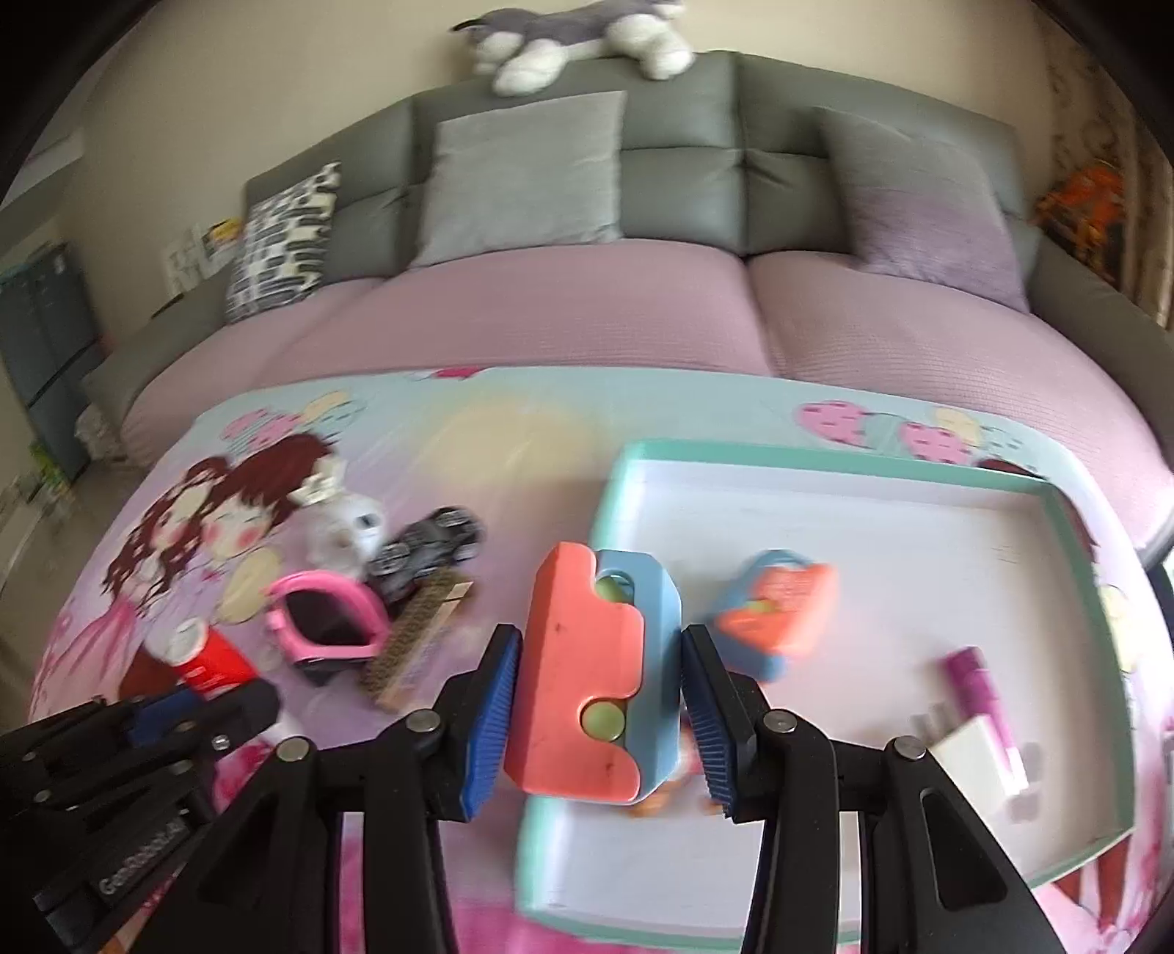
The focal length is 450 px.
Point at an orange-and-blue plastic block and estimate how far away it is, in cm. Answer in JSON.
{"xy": [596, 704], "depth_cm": 10.0}
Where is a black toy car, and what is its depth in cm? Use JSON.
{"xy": [450, 534], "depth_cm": 23.4}
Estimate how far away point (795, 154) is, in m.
0.63
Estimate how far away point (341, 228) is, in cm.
83.8
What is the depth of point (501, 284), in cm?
56.7
